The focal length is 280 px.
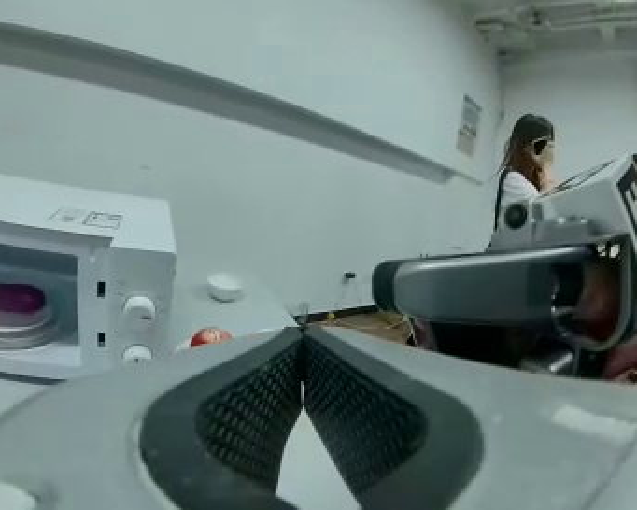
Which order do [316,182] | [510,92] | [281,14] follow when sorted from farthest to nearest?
[510,92], [316,182], [281,14]

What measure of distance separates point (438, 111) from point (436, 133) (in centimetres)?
20.2

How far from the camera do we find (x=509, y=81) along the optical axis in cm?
268.0

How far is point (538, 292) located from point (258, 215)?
5.384ft

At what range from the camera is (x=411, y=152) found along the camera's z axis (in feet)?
7.02

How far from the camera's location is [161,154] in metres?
1.22

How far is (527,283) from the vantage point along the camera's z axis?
11.0 cm

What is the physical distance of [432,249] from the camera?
9.875ft

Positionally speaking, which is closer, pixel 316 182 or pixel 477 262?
pixel 477 262

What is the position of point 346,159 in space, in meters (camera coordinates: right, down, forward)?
(0.200, -0.658, 1.879)

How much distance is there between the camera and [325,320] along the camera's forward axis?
2380 millimetres

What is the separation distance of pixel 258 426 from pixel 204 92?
151.4 centimetres

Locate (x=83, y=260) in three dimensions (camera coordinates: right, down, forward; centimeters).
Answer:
(-29.6, 2.1, 29.9)

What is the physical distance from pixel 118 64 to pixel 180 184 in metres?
0.67

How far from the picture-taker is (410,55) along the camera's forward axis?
68.97 inches

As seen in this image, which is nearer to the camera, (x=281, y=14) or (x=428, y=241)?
(x=281, y=14)

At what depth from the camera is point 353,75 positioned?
154.7 centimetres
